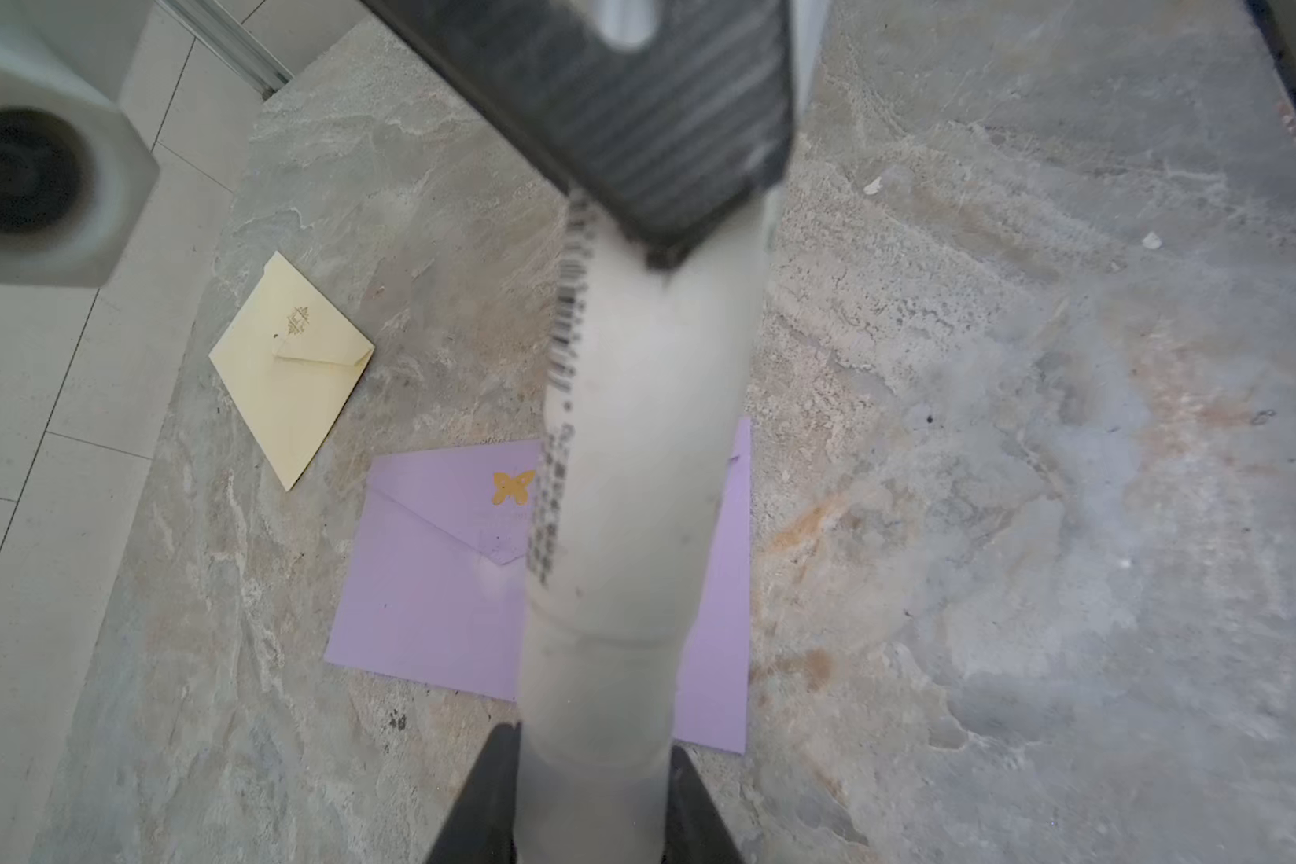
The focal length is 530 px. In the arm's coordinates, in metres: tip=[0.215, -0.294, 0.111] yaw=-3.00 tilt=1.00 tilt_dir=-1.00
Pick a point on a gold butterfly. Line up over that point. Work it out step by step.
Gold butterfly: pixel (507, 487)
Going straight down, the gripper lands at: (736, 725)
Gap right in the picture ≈ -0.098 m
Gap up in the picture ≈ 0.096 m
Picture right, in the arm's axes = (cos(yaw), sin(yaw)) = (cos(-3.00), sin(-3.00)) = (-0.990, -0.141)
Picture up, in the arm's axes = (-sin(yaw), cos(yaw)) = (0.141, -0.990)
Move = gap right × picture right + gap up × picture up = -0.098 × (-0.990, -0.141) + 0.096 × (0.141, -0.990) = (0.111, -0.081) m
New position = tip + move = (0.215, -0.294) + (0.111, -0.081) = (0.326, -0.375) m
Distance to move = √(0.111² + (-0.081)²) = 0.137 m
Lined up to begin with (within 0.02 m)? 0.137 ≥ 0.02, so no
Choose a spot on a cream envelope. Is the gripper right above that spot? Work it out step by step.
Cream envelope: pixel (292, 352)
Going straight down, the gripper lands at: (736, 725)
Gap right in the picture ≈ -0.304 m
Gap up in the picture ≈ 0.234 m
Picture right, in the arm's axes = (cos(yaw), sin(yaw)) = (cos(-3.00), sin(-3.00)) = (-0.990, -0.141)
Picture up, in the arm's axes = (-sin(yaw), cos(yaw)) = (0.141, -0.990)
Move = gap right × picture right + gap up × picture up = -0.304 × (-0.990, -0.141) + 0.234 × (0.141, -0.990) = (0.334, -0.189) m
New position = tip + move = (0.215, -0.294) + (0.334, -0.189) = (0.549, -0.483) m
Distance to move = √(0.334² + (-0.189)²) = 0.384 m
Lined up (within 0.02 m)? 0.384 ≥ 0.02, so no
